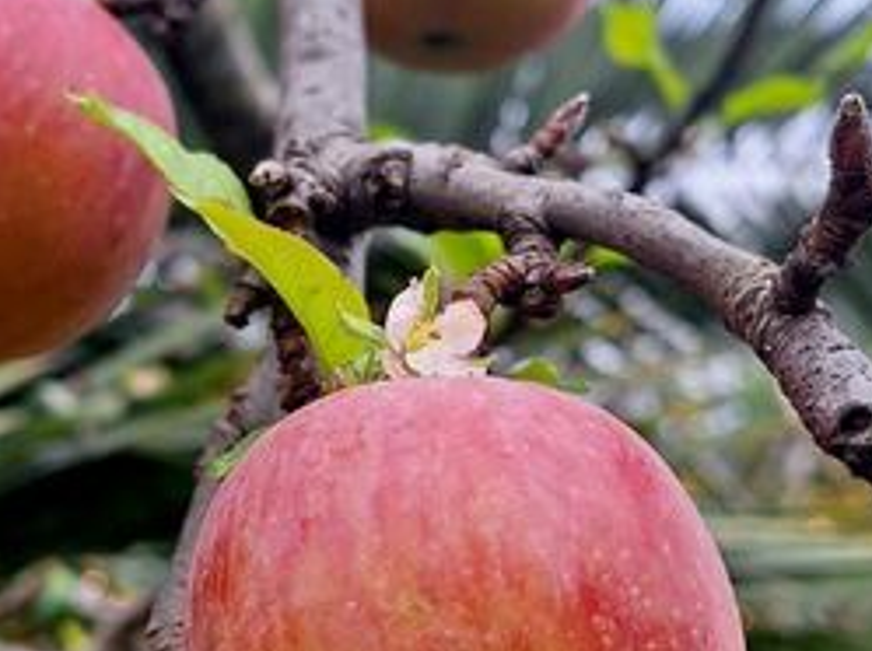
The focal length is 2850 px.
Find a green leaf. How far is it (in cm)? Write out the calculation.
Location: (299, 281)
Endpoints: (218, 201), (369, 355)
Apparent size = sqrt((369 - 218)**2 + (355 - 201)**2) = 216 px
Real size ~ 3.2 cm
Distance from the camera = focal length * real size / apparent size = 2850 * 3.2 / 216 = 42.2 cm
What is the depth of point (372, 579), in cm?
40.0
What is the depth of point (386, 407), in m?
0.413
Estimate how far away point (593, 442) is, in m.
0.415
